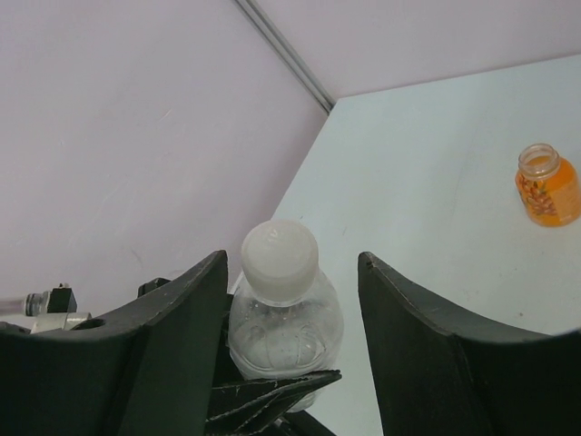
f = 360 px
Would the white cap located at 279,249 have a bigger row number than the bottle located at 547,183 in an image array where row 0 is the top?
yes

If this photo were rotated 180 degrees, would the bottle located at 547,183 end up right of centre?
no

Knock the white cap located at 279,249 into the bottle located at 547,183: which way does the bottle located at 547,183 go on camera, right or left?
right

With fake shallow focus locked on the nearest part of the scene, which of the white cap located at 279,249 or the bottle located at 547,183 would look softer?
the bottle

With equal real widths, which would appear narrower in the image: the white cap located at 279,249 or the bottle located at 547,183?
the bottle

